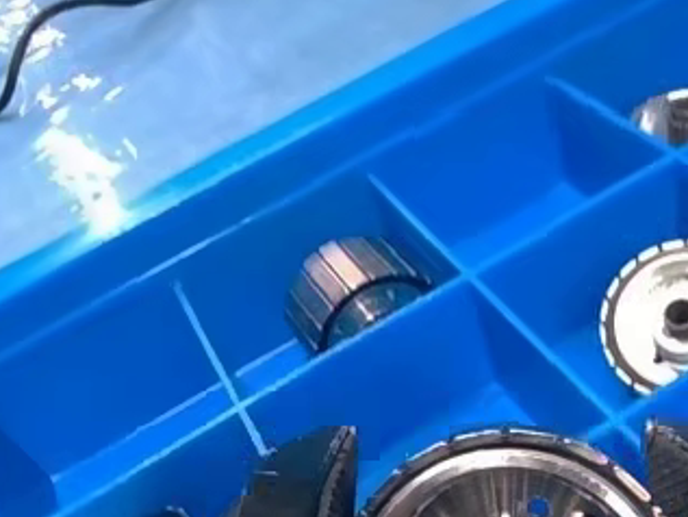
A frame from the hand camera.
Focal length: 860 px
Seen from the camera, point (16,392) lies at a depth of 20.1 centimeters.
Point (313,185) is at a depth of 20.9 centimeters.
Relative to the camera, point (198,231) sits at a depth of 20.3 centimeters.
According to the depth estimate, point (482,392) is 19.8 centimeters from the camera.
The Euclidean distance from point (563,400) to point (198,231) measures 9.1 centimeters.
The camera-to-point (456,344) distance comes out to 18.8 centimeters.
